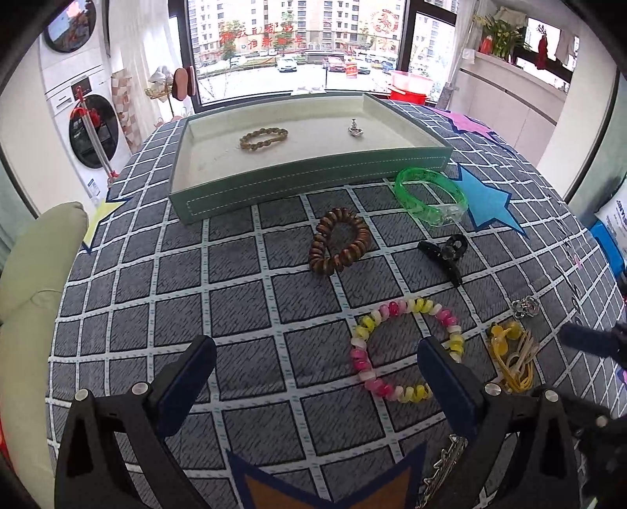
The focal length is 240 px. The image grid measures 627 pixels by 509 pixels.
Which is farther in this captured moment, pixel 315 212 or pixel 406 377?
pixel 315 212

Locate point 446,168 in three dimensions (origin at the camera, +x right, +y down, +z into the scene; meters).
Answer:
(0.163, -0.124, 0.252)

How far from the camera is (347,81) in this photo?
5.240ft

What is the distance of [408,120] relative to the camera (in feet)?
0.888

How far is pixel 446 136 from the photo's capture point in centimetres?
31.9

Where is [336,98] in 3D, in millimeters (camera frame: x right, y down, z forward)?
(33, -273, 319)

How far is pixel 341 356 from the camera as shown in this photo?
5.04 inches

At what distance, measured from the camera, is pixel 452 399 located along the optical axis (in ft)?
0.222

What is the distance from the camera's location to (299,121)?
1.001ft

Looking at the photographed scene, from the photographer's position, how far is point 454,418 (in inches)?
2.48

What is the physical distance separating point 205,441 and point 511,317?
0.223m

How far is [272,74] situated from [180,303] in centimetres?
209.7

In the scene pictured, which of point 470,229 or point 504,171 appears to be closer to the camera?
point 470,229

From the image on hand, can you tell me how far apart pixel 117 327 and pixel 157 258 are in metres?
0.065

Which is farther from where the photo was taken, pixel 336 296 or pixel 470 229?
pixel 470 229

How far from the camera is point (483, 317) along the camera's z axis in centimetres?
14.0
